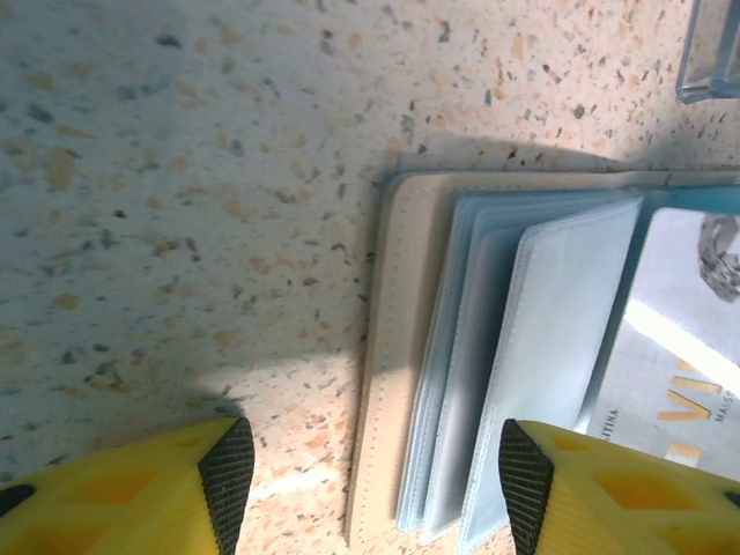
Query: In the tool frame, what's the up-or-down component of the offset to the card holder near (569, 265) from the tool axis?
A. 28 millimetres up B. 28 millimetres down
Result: A. 28 millimetres up
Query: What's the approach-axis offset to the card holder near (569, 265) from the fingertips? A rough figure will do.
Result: 27 millimetres
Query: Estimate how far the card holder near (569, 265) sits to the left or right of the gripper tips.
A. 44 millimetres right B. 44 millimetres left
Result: A. 44 millimetres right
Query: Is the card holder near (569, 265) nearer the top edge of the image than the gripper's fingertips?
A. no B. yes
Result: B. yes
